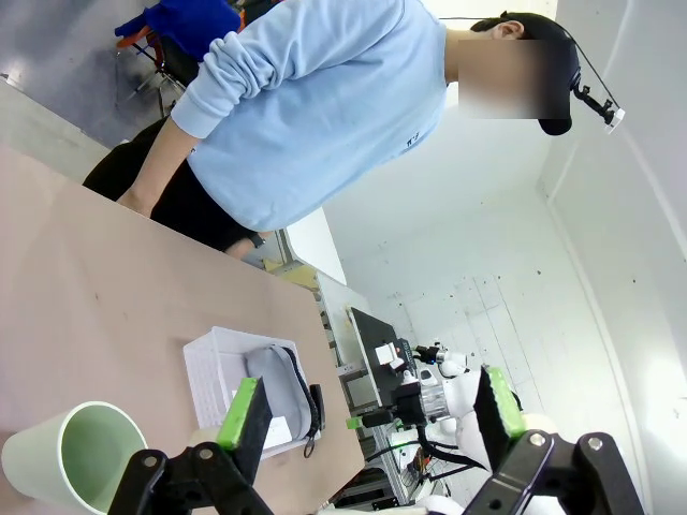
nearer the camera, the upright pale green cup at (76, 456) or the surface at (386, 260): The upright pale green cup at (76, 456).
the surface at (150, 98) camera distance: 2.20 metres.
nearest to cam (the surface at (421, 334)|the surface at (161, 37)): The surface at (161, 37).
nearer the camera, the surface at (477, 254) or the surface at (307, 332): The surface at (307, 332).
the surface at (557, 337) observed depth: 2.76 metres.
